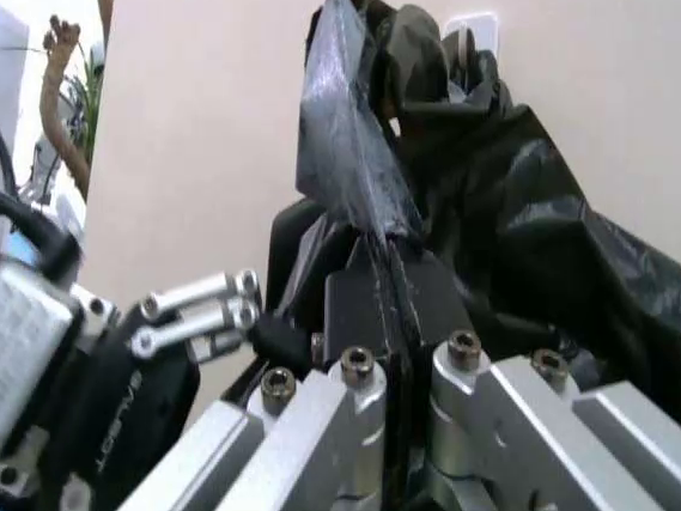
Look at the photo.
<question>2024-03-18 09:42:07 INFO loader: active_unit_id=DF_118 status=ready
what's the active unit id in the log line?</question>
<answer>DF_118</answer>
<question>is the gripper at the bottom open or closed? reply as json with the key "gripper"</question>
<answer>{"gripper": "closed"}</answer>
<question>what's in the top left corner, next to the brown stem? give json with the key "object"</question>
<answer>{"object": "green plant leaves"}</answer>
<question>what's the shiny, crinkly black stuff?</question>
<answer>black plastic, like a bag</answer>
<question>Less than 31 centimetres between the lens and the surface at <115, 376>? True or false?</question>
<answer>True.</answer>
